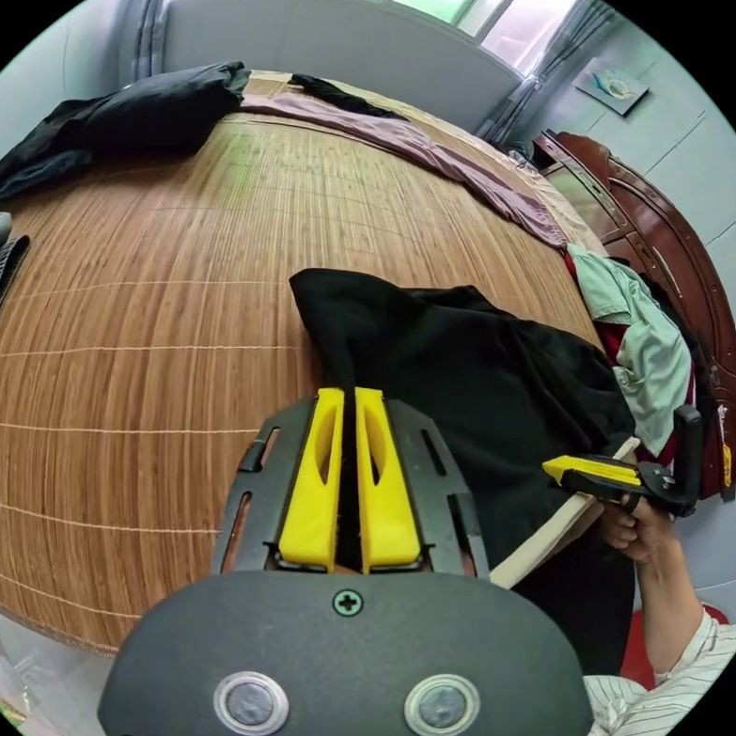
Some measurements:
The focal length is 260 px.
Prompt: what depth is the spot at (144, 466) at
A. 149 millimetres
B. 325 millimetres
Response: A

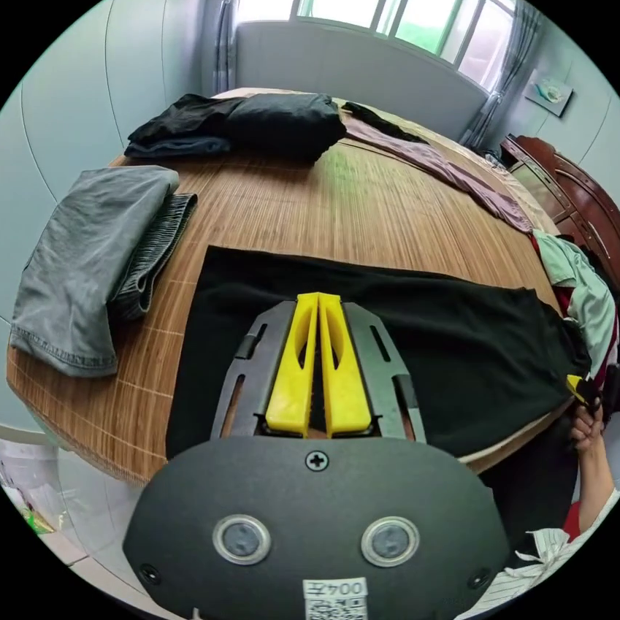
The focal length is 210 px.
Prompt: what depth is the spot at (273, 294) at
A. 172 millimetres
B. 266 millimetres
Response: B

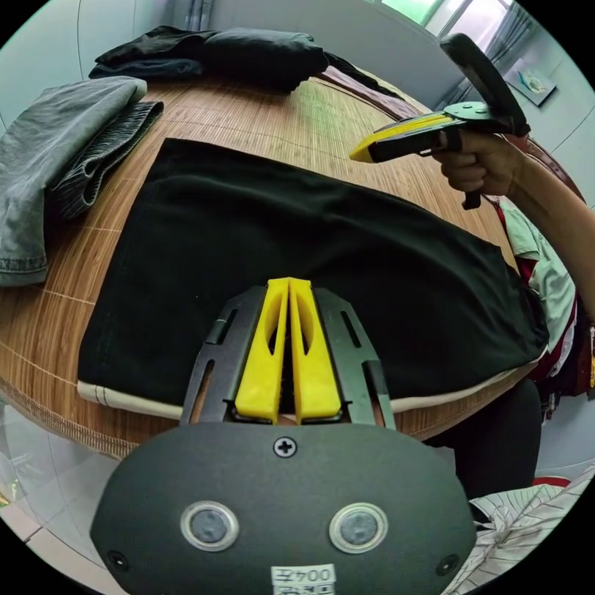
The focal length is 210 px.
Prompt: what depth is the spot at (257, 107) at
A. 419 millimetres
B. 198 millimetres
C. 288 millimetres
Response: C

